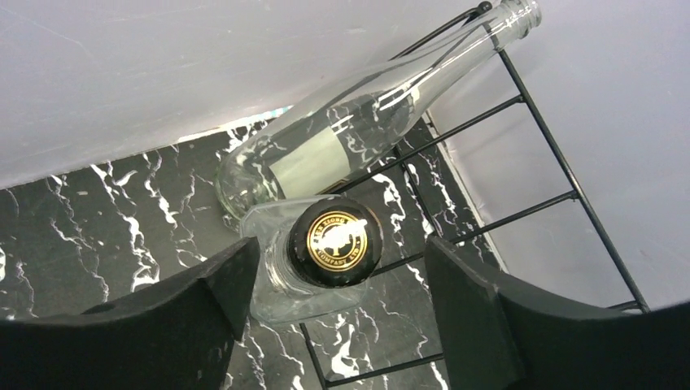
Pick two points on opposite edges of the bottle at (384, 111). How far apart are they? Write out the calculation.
Real span ≈ 7.4 cm
Edges: (357, 73), (402, 136)
Span in pixels = √((402 - 357)² + (136 - 73)²) = 77 px
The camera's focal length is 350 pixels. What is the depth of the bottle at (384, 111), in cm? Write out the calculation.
Depth = focal length · real span / span in pixels = 350 · 7.4 / 77 = 33.6 cm
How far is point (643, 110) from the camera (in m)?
0.30
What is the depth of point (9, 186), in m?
0.33
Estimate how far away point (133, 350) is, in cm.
6.2
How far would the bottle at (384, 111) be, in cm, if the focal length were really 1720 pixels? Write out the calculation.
Depth = focal length · real span / span in pixels = 1720 · 7.4 / 77 = 165.3 cm
